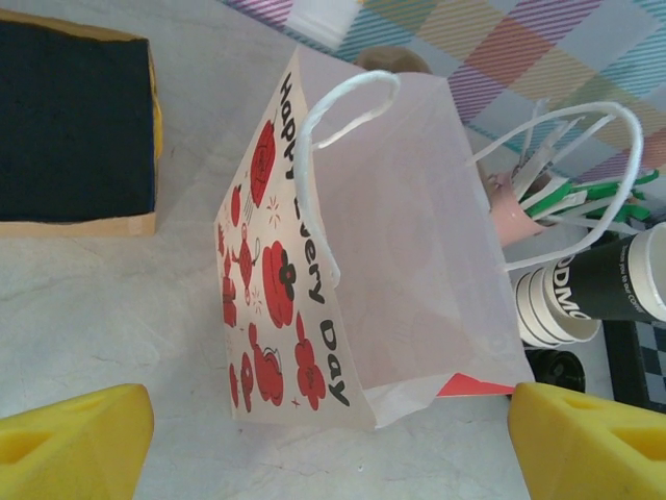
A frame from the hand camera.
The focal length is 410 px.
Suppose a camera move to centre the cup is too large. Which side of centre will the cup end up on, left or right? left
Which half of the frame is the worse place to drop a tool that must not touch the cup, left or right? right
